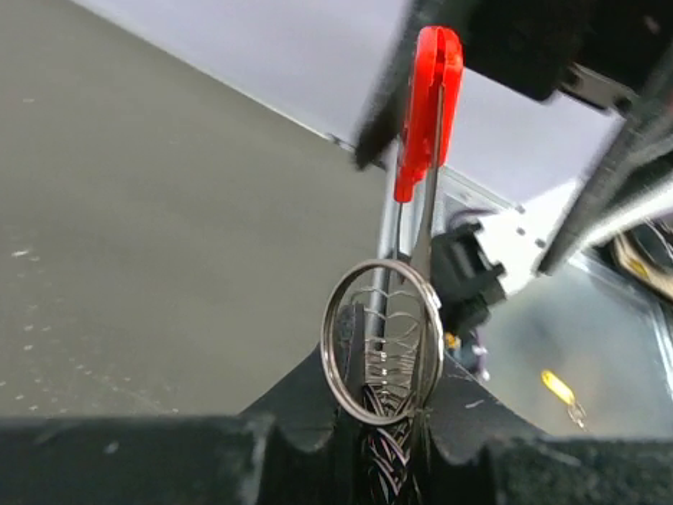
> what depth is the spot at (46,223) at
About 49.0 cm.
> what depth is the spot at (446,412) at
About 7.9 cm.
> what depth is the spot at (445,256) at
About 50.8 cm.
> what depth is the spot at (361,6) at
About 66.6 cm.
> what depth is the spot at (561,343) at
About 73.4 cm.
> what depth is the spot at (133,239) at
About 52.1 cm.
